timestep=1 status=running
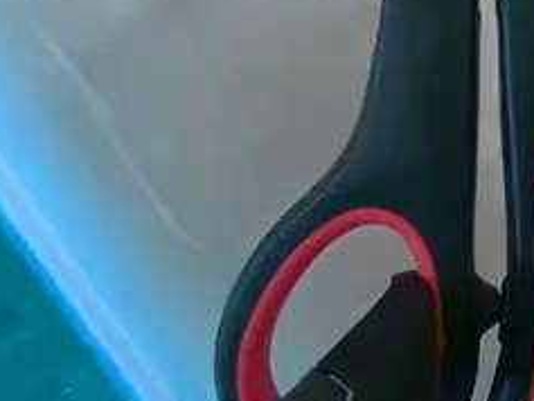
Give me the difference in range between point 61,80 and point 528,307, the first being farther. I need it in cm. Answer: Point 61,80 sits 4.5 centimetres further back.
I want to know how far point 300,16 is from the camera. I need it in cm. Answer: Its depth is about 13.8 centimetres.
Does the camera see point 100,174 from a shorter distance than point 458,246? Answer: No
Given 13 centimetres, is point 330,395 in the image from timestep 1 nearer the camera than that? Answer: Yes
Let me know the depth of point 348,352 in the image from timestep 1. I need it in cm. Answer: Looks like 7.9 centimetres.
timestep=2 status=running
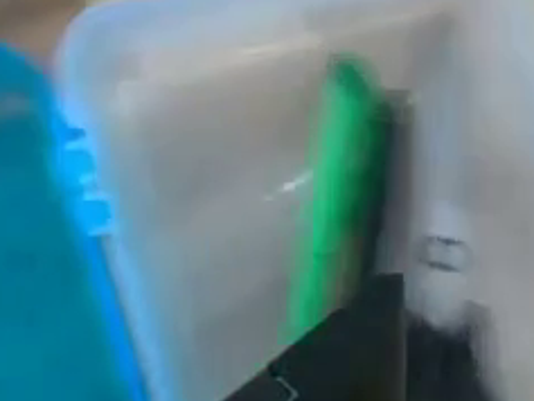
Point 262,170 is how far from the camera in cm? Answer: 23.5 centimetres.
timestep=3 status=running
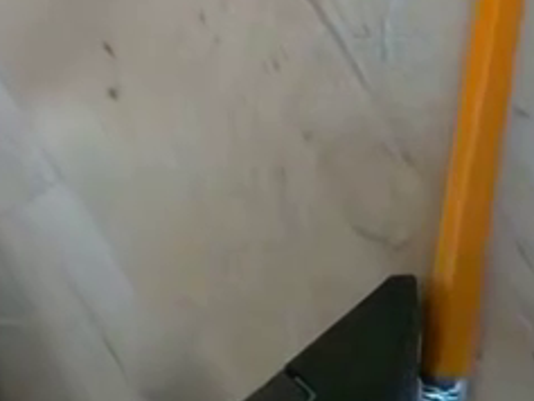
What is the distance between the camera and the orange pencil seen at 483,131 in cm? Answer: About 10.2 centimetres from the camera.
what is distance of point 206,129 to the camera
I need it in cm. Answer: I'd estimate 11.0 centimetres.
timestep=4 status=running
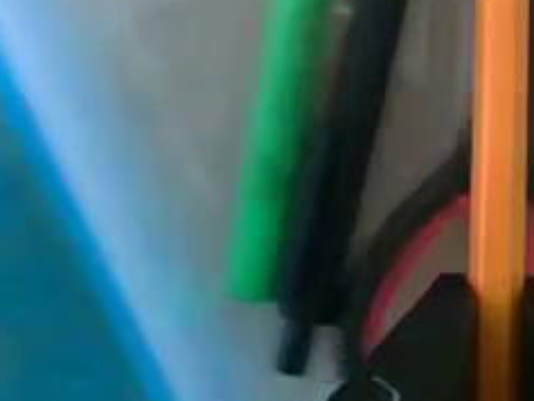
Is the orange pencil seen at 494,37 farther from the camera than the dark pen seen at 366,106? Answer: No
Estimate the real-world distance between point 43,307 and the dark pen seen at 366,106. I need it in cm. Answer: I'd say 6.7 centimetres.
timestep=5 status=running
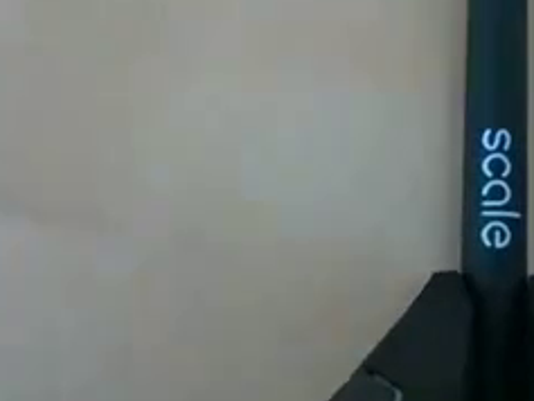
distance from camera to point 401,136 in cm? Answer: I'd estimate 11.6 centimetres.
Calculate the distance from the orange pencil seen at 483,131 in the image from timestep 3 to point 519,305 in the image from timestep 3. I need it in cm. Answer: They're about 2.7 centimetres apart.
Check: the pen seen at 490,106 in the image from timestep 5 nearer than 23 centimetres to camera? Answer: Yes
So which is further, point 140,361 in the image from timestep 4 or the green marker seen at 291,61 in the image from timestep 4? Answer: Point 140,361 in the image from timestep 4 is more distant.
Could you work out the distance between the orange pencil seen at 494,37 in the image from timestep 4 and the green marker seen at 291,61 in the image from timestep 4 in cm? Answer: Roughly 3.8 centimetres in a straight line.
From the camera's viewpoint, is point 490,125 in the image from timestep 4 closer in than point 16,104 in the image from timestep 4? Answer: Yes
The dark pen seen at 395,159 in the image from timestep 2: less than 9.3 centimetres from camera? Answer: No
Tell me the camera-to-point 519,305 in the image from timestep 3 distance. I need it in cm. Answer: 10.6 centimetres or so.
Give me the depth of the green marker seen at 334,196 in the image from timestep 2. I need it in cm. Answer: I'd estimate 22.2 centimetres.
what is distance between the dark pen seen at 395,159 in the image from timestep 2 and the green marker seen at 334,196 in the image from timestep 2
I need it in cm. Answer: Around 2.4 centimetres, point to point.
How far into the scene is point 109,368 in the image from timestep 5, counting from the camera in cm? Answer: Roughly 11.1 centimetres from the viewpoint.
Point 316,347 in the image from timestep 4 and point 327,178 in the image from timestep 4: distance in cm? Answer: My estimate is 2.9 centimetres.
